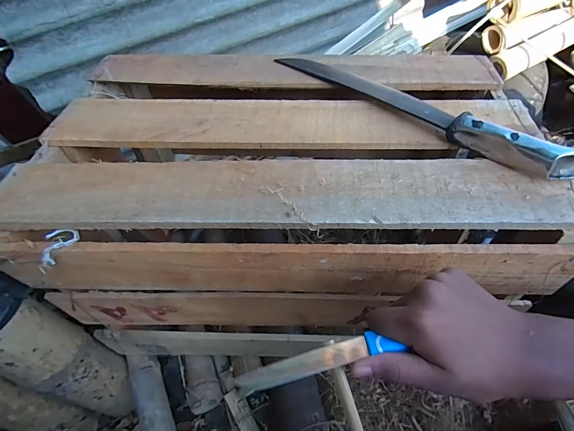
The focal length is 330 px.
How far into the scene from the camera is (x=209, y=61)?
0.511m

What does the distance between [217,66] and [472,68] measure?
0.368 m

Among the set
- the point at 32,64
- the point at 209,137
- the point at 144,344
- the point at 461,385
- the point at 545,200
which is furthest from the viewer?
the point at 32,64

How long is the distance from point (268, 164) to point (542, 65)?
0.739m

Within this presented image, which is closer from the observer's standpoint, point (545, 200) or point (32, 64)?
point (545, 200)

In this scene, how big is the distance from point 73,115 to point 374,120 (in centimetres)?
37.4

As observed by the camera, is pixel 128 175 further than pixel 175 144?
No

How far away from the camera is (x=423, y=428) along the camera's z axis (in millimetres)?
481

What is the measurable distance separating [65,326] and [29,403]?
0.134 metres

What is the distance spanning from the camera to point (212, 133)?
15.85 inches

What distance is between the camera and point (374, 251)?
0.981ft

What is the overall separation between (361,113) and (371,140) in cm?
5.4

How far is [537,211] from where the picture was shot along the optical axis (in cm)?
27.7

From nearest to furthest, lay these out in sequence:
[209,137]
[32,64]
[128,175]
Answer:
[128,175] → [209,137] → [32,64]

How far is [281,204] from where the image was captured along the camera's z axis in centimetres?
31.0

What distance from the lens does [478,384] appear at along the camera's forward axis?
19.9cm

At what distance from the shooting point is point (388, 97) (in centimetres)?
38.9

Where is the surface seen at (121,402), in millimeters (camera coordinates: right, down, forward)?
(-275, 314, 583)

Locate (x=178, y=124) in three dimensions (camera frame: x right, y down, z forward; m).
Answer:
(-0.130, -0.112, 0.417)

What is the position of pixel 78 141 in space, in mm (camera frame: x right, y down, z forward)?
(-242, -87, 413)

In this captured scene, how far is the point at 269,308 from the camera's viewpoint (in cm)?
42.9

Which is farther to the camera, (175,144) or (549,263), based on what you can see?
(175,144)

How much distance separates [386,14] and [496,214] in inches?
28.48
